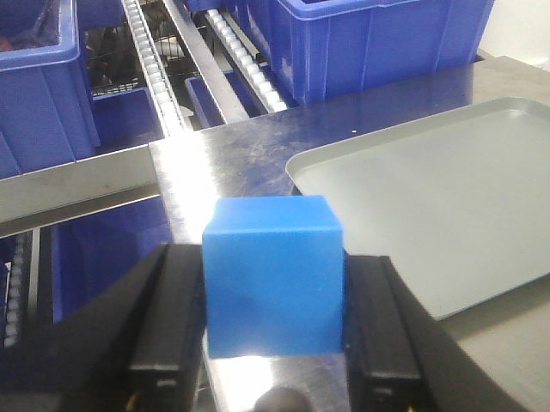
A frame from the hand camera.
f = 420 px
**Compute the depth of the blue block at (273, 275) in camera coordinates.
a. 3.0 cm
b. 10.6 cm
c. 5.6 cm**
b.

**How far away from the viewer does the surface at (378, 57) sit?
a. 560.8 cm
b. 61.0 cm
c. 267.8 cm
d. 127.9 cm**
b.

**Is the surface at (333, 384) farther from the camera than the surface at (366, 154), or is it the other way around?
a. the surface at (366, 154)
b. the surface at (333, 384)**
a.

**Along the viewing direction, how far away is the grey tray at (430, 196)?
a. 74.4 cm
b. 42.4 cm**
b.

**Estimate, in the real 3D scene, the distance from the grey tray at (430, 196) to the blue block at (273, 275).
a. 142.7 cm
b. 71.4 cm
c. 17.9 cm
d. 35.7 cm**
d.

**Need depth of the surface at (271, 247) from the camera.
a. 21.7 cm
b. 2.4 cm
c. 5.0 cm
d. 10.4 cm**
d.

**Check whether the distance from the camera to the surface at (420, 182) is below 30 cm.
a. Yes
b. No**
b.

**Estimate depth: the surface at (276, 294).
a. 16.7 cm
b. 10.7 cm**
b.

